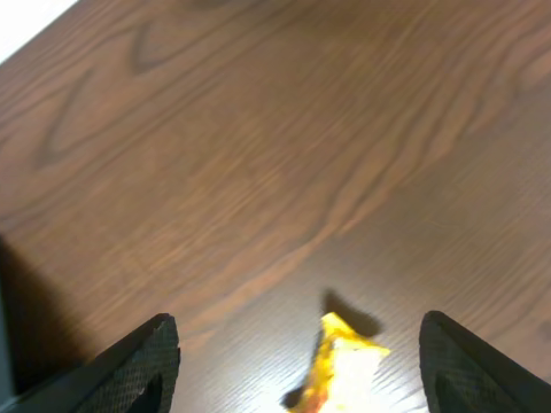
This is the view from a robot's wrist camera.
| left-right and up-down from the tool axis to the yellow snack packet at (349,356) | right: 4.7 cm, down: 18.4 cm |
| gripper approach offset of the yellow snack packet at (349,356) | 16.9 cm |
